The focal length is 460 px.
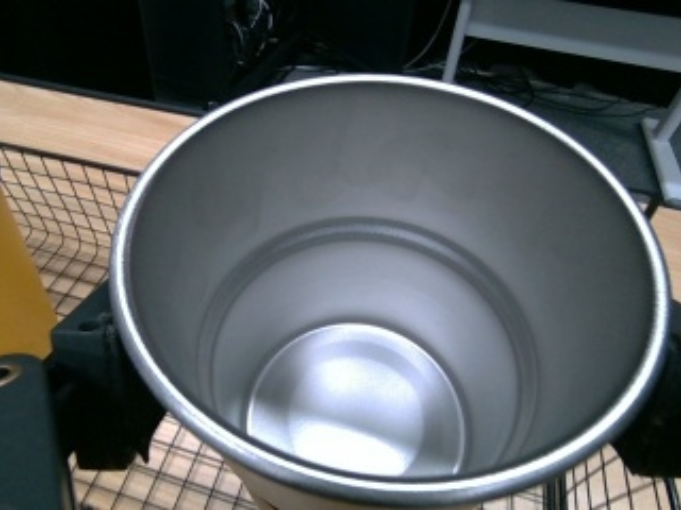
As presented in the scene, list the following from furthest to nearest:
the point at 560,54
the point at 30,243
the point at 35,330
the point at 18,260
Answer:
1. the point at 560,54
2. the point at 30,243
3. the point at 35,330
4. the point at 18,260

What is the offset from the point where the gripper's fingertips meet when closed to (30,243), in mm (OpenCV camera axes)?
(-209, -14, 183)

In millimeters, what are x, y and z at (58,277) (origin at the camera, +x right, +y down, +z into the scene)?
(-174, 14, 279)

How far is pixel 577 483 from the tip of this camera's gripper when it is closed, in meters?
0.170

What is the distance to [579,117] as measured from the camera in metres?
1.637

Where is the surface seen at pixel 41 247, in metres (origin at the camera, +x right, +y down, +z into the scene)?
(-0.196, -0.005, 0.295)

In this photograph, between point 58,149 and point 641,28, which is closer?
point 58,149

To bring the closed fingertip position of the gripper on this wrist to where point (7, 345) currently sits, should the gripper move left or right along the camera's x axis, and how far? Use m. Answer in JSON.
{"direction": "left", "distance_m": 0.154}

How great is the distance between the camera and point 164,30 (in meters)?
1.257

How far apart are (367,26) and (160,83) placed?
68.5cm

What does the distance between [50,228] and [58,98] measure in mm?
183

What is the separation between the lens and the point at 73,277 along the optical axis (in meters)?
0.279

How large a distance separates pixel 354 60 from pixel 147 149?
141.1 centimetres

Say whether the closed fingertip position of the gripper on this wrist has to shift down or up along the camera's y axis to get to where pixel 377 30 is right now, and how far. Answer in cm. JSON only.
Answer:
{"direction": "up", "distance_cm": 72.7}

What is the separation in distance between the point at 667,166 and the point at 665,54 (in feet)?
1.075

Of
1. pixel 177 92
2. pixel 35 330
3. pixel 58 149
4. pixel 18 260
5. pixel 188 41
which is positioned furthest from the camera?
pixel 177 92

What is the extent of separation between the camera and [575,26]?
54.70 inches

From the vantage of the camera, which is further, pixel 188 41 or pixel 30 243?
pixel 188 41

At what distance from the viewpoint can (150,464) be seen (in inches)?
8.17

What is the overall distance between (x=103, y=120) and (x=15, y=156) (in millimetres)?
76

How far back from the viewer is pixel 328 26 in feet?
5.500

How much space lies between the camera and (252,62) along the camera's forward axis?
1563mm

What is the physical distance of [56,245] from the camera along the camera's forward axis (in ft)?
0.972

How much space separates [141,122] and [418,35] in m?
1.526

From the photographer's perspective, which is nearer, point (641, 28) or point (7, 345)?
point (7, 345)

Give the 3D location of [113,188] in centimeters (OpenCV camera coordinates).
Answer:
(-16.9, -5.0, 33.9)

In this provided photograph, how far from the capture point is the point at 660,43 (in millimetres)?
1363
